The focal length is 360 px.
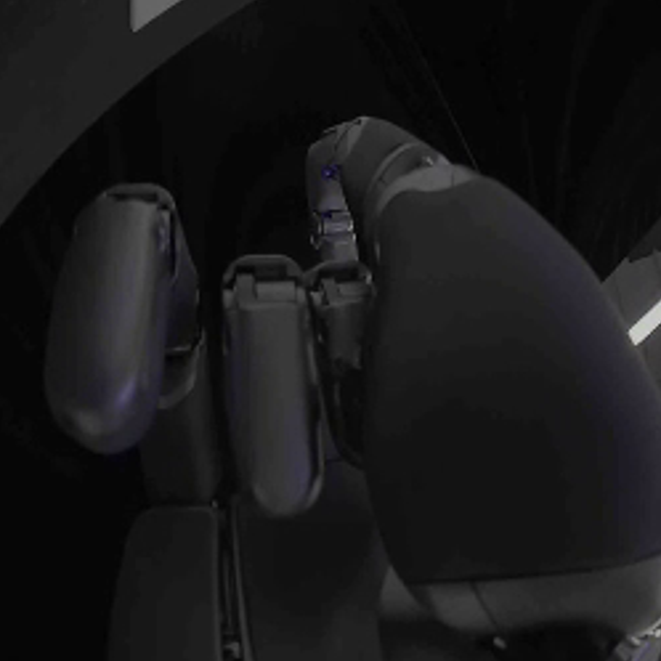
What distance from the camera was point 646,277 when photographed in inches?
130.69

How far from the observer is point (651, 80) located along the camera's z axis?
64.0 centimetres

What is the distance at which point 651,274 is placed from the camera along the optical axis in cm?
325.9

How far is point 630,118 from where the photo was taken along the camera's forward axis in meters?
0.732

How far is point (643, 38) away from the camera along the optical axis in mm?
569
